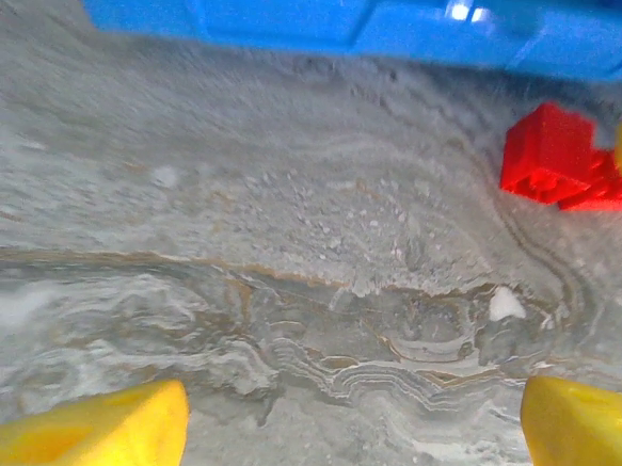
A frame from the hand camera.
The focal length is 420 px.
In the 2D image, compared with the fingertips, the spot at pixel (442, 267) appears higher.
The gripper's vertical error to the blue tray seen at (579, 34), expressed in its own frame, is 0.078 m up.
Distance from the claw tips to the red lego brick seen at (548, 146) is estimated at 0.174 m.
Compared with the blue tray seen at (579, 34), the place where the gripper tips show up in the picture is lower.
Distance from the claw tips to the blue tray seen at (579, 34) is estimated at 0.208 m.
